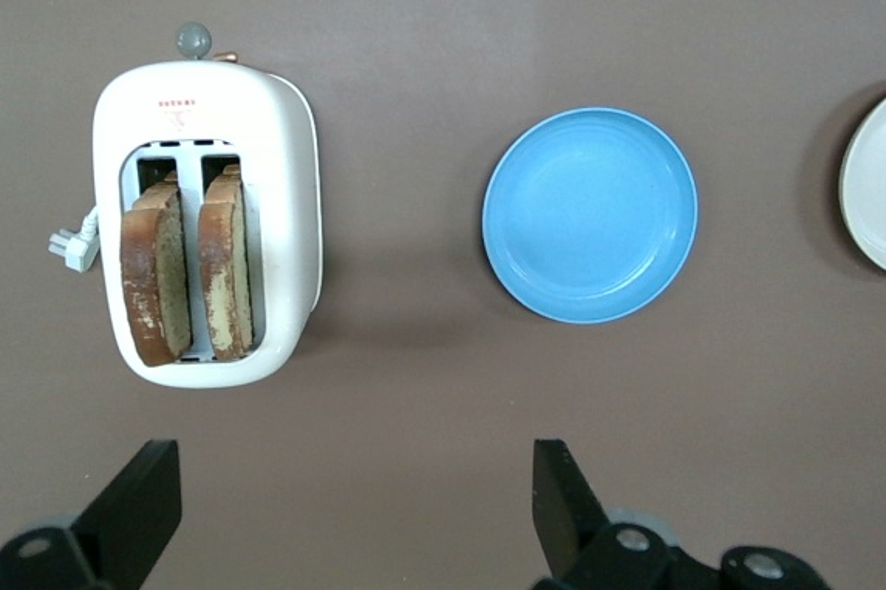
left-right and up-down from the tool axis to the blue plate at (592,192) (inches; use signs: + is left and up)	[-7.6, 2.3]
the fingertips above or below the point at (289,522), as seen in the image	above
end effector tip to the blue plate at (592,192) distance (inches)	17.6
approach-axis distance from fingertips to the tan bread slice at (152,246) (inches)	6.9
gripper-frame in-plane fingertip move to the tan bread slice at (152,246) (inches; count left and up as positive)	[5.0, 1.4]
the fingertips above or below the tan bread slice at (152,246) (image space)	below
